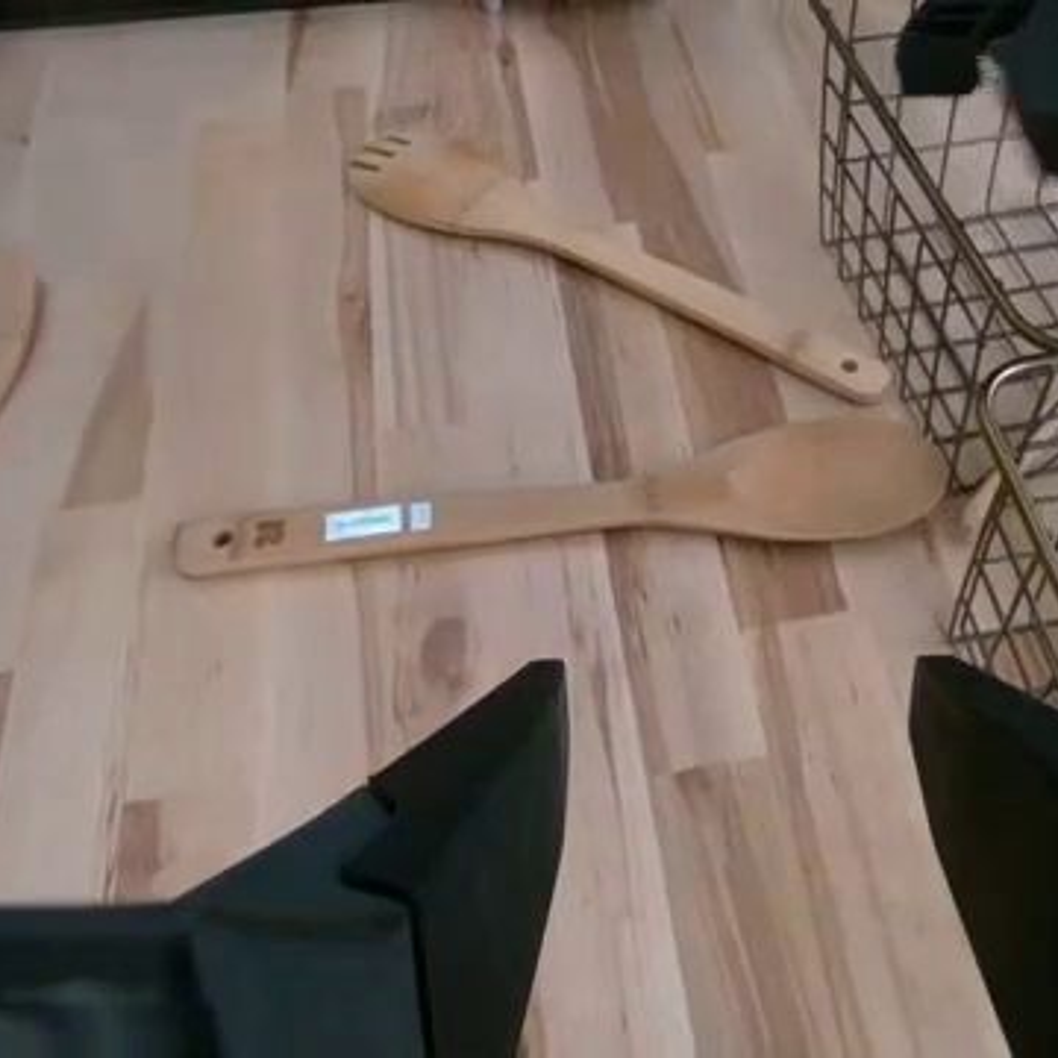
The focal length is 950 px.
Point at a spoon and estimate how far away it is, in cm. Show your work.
Location: (833, 480)
Edges: (176, 562), (943, 466)
Size in the image = √((943 − 176)² + (562 − 466)²) = 773 px
Physical size ≈ 31.0 cm
Distance = focal length × physical size ÷ size in the image = 950 × 31.0 ÷ 773 = 38.1 cm
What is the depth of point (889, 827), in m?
0.321
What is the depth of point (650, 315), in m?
0.446
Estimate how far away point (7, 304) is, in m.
0.429
